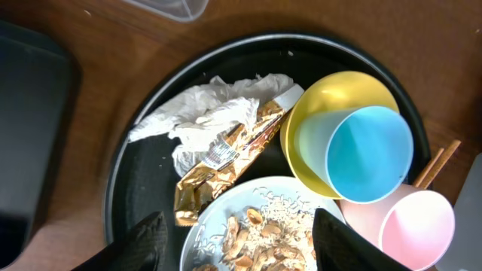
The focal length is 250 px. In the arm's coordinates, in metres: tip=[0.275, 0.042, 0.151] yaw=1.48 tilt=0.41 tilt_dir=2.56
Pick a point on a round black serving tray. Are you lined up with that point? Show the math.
Round black serving tray: pixel (303, 56)
Going straight down, the gripper lands at: (212, 159)
Error right in the picture ≈ 0.099 m
Error up in the picture ≈ 0.103 m
Picture right, in the arm's axes = (cos(yaw), sin(yaw)) = (cos(1.48), sin(1.48)) = (0.091, 0.996)
Picture up, in the arm's axes = (-sin(yaw), cos(yaw)) = (-0.996, 0.091)
Move = error right * picture right + error up * picture up = 0.099 * (0.091, 0.996) + 0.103 * (-0.996, 0.091) = (-0.094, 0.108) m
New position = tip + move = (0.275, 0.042) + (-0.094, 0.108) = (0.181, 0.150) m
Distance to move = sqrt((-0.094)^2 + 0.108^2) = 0.143 m
Lined up (within 0.02 m)? 0.143 >= 0.02, so no
